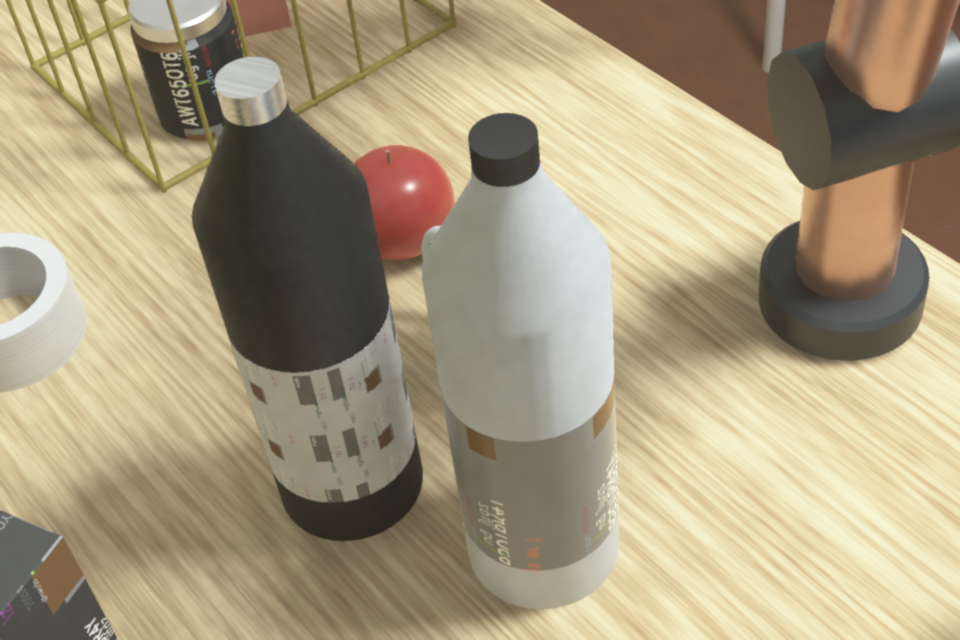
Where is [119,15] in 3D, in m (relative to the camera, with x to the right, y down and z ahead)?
(-0.307, -0.259, 1.241)

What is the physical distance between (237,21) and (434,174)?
194 millimetres

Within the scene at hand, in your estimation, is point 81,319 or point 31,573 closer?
point 31,573

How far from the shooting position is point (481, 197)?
630mm

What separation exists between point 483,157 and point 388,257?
385 millimetres

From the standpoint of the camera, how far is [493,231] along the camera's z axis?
0.632 metres

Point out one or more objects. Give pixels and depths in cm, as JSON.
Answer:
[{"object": "jar", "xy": [168, 64], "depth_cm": 105.9}]

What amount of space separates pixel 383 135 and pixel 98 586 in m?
0.416

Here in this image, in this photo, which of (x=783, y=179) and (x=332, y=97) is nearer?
(x=783, y=179)

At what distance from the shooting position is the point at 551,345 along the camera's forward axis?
65.6cm

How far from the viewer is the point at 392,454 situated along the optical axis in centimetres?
82.5

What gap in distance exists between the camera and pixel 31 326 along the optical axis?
36.88 inches

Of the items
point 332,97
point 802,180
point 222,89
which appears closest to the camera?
point 222,89

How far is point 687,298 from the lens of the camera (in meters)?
0.966

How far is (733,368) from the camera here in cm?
92.3

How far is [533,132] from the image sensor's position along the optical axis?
2.027ft

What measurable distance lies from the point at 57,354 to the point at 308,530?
0.230m

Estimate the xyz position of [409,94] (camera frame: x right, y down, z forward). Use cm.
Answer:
(-5.5, -17.6, 113.5)
